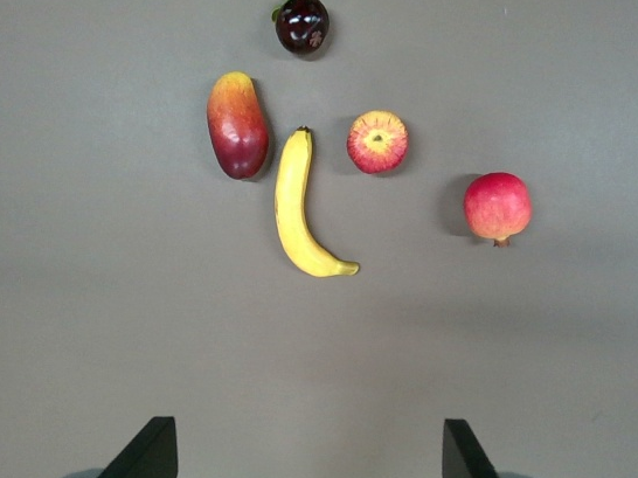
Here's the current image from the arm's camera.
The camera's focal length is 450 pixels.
**Work out how far the gripper fingertips are from the apple at pixel (378, 143). Give it in mm.**
394 millimeters

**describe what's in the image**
A few pieces of produce, including a mango, a banana, an apple, a pomegranate and a dark purple round one, are spread out on a plain grey surface with two dark gripper fingers at the bottom edge.

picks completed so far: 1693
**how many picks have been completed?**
1693 picks

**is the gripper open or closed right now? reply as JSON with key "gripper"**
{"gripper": "open"}

**What tool-frame translation puts the tip on the banana at pixel (297, 208)? Give it in mm.**
39 millimeters to the left / 104 millimeters up / 394 millimeters forward

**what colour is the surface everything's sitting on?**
Grey

